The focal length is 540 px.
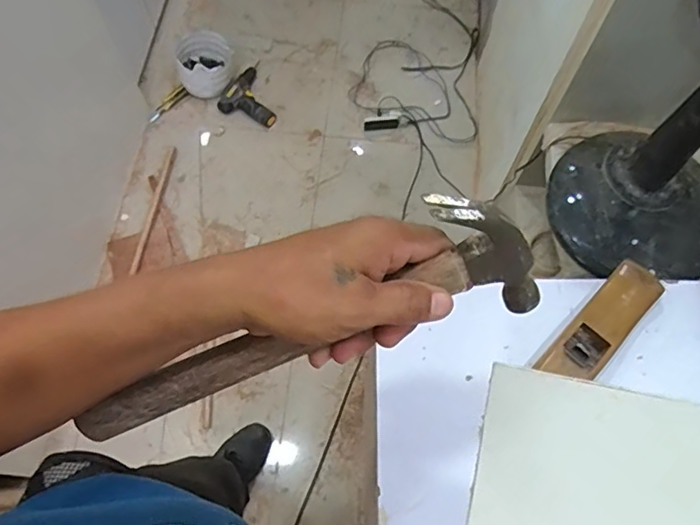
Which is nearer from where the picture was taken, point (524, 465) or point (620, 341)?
point (524, 465)

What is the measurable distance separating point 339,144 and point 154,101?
26.62 inches

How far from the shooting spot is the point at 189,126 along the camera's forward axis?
1.720 metres

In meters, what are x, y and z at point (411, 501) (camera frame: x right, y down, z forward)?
(0.066, 0.256, 0.582)

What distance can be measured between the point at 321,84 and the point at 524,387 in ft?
5.354

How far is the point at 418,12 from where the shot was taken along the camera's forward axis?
6.192 ft

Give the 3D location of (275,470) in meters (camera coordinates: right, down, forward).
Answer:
(-0.188, 0.524, 1.369)

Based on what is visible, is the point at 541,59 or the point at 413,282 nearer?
the point at 413,282

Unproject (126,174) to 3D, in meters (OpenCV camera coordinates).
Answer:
(-0.702, -0.276, 1.703)

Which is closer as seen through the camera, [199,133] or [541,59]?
[541,59]

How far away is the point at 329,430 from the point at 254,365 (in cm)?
113.6

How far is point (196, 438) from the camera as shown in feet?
4.580

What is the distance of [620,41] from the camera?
0.813 meters

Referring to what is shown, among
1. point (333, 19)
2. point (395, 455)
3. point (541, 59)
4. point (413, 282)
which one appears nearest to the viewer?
point (413, 282)

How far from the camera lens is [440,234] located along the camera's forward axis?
1.072 ft

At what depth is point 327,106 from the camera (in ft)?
5.825

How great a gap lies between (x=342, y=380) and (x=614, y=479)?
1.176 meters

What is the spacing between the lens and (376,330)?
0.344m

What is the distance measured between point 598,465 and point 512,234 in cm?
14.3

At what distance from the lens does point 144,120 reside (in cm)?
175.5

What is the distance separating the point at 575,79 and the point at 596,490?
755 millimetres

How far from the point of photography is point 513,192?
4.037 ft

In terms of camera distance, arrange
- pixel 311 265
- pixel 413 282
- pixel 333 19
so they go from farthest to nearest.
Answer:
pixel 333 19, pixel 413 282, pixel 311 265
